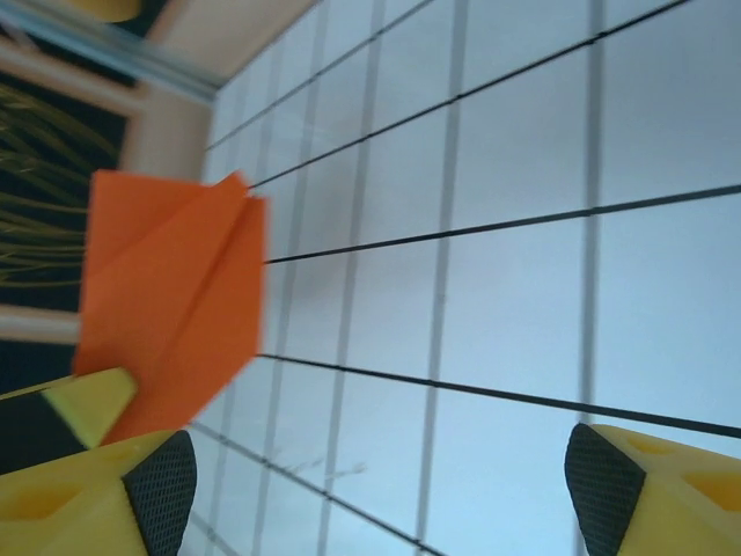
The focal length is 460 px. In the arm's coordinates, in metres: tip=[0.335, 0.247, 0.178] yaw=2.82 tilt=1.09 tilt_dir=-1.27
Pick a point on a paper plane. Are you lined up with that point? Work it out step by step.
Paper plane: pixel (174, 314)
Where the gripper would land if lowered vertically: (668, 442)
Error right in the picture: about -0.172 m
Error up in the picture: about 0.069 m
Picture right, in the arm's axes = (cos(yaw), sin(yaw)) = (cos(2.82), sin(2.82)) = (-0.949, 0.316)
Picture up, in the arm's axes = (-sin(yaw), cos(yaw)) = (-0.316, -0.949)
Move = error right * picture right + error up * picture up = -0.172 * (-0.949, 0.316) + 0.069 * (-0.316, -0.949) = (0.141, -0.120) m
Target = tip + move = (0.335, 0.247) + (0.141, -0.120) = (0.476, 0.127) m
Length of the move = sqrt(0.141^2 + (-0.120)^2) = 0.185 m
Lined up (within 0.02 m)? 0.185 >= 0.02, so no
